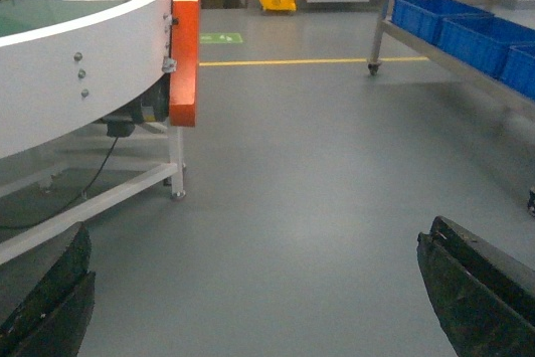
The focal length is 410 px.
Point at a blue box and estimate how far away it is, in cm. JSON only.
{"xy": [520, 70], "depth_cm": 168.3}
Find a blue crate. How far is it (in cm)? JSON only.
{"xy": [419, 15], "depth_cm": 231.1}
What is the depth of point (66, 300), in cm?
8.7
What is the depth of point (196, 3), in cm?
126.9
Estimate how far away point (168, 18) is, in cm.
123.7
